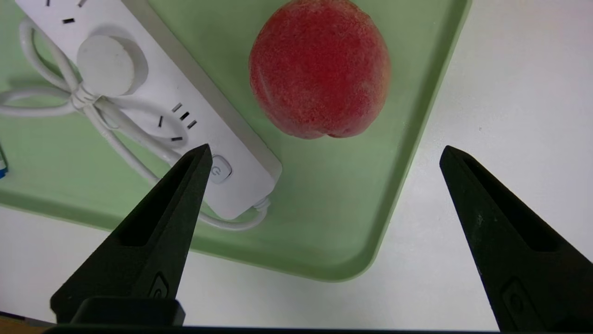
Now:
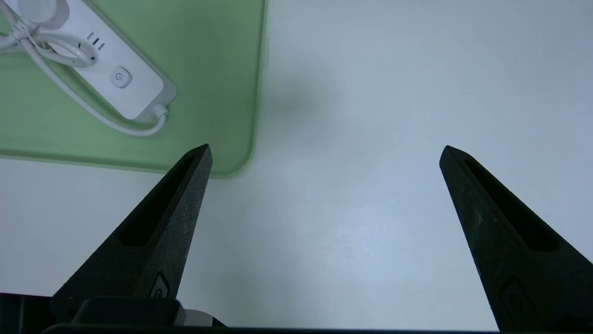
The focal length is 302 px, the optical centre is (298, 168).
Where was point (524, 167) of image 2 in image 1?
out of view
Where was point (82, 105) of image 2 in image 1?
hidden
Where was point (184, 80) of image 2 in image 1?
[293, 157]
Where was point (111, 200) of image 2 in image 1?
[190, 272]
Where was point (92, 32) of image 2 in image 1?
[180, 104]
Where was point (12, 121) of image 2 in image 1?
[73, 175]
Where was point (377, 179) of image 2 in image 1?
hidden
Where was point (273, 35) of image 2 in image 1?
[432, 111]
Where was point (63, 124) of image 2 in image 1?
[134, 187]
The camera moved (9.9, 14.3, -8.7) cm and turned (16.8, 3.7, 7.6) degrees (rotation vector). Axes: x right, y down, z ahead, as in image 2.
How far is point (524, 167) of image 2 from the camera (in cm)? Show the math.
Match in image 1: out of view, so can't triangulate
Estimated depth ≈ 30.4 cm
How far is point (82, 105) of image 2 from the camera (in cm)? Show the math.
Match in image 1: hidden, so can't triangulate
Estimated depth ≈ 26.8 cm
